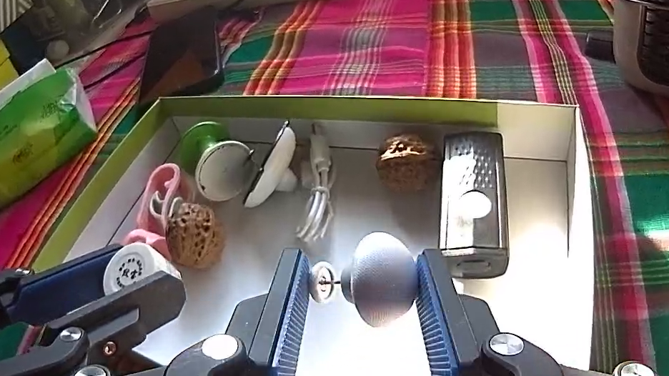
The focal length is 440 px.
Which of the white jar or the dark remote-like block near (472, 201) leaves more empty space between itself and the top of the image?
Answer: The white jar
Someone directly in front of the camera, looking back at it, wants to face the white jar. Should they turn left or right?
Answer: Right
Going sideways from the right border of the picture to the white jar, would the path cross the dark remote-like block near (472, 201)'s horizontal position?
Answer: Yes
